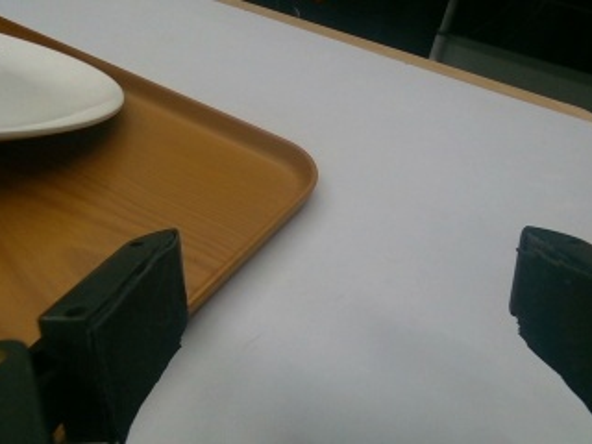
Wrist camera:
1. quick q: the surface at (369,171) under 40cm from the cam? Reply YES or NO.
YES
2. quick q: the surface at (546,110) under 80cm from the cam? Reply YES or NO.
YES
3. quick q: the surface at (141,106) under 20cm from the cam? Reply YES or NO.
NO
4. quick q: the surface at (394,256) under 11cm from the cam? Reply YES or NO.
NO
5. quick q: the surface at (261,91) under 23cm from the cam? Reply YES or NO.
NO
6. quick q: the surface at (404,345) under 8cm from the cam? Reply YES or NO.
NO
